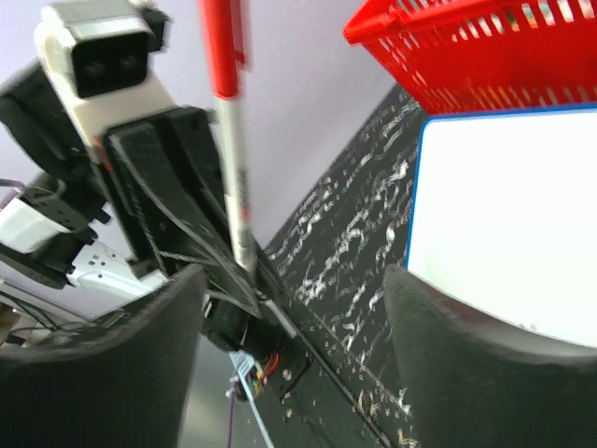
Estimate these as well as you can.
In terms of depth, which comes first from the camera: pixel column 22, row 223 or pixel column 218, row 57? Answer: pixel column 218, row 57
Give the 3D distance separating pixel column 22, row 223 and pixel column 218, row 57. (in centimeters) No need to be exact. Say it as you would aloud. Answer: thirty-seven centimetres
Could you estimate how far pixel column 78, row 128 is from the camera (centimeters)? No need to be exact. Say it as you would aloud. Answer: twenty centimetres
I need to know which is nearer the camera, pixel column 556, row 282 or pixel column 166, row 338. Answer: pixel column 166, row 338
